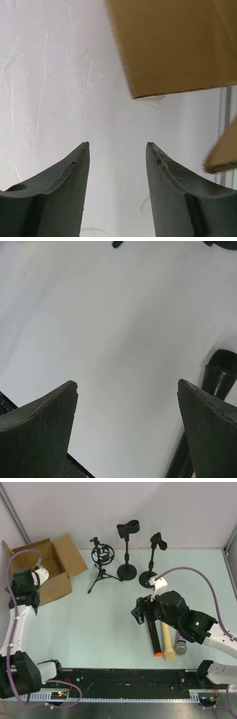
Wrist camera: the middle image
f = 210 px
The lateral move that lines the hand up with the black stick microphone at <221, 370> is 5.3in right.
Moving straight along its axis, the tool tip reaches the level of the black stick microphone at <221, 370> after 3.9in.
